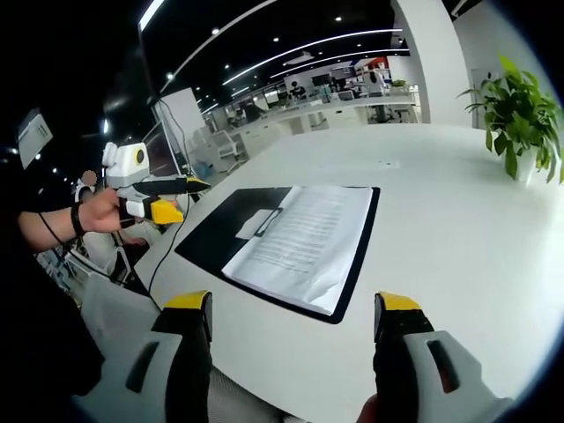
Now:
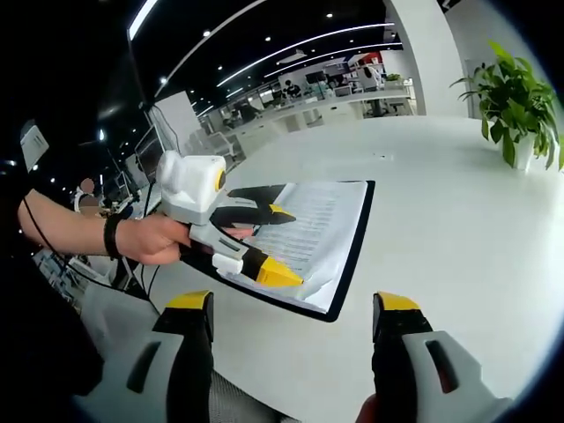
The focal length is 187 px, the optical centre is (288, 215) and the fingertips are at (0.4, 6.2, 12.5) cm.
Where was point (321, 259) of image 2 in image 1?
[328, 263]
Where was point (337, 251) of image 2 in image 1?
[343, 255]
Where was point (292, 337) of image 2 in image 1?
[294, 337]
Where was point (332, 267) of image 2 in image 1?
[338, 271]
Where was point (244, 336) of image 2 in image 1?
[248, 335]
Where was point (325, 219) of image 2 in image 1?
[332, 224]
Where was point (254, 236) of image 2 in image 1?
[259, 237]
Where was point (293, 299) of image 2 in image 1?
[300, 301]
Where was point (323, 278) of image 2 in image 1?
[330, 281]
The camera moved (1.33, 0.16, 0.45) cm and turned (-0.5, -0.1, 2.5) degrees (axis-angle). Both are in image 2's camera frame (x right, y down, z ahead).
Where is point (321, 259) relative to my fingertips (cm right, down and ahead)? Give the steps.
Match in image 1: (328, 263)
Lens distortion: small
With the camera's turn undone = (328, 263) rotated by (0.5, 0.1, -2.5) degrees = (330, 259)
Disparity in x = 330 − 321 = 9 px, too small to triangulate
Estimated depth ≈ 26.1 cm
Right of the camera ≈ 4.8 cm
Down from the camera ≈ 6.4 cm
From the fingertips = (right, down, depth) − fingertips = (4.8, 6.4, 26.1) − (0.4, 6.2, 12.5) = (4.4, 0.2, 13.6) cm
Is that point where the fingertips would close? no
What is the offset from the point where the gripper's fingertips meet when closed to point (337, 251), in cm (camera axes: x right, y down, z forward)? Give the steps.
Match in image 1: (343, 255)
Lens distortion: small
With the camera's turn undone = (343, 255) rotated by (0.5, 0.1, -2.5) degrees = (345, 251)
Disparity in x = 345 − 337 = 8 px, too small to triangulate
Estimated depth ≈ 26.3 cm
Right of the camera ≈ 7.0 cm
Down from the camera ≈ 5.3 cm
From the fingertips = (right, down, depth) − fingertips = (7.0, 5.3, 26.3) − (0.4, 6.2, 12.5) = (6.6, -0.9, 13.8) cm
Is that point where the fingertips would close? no
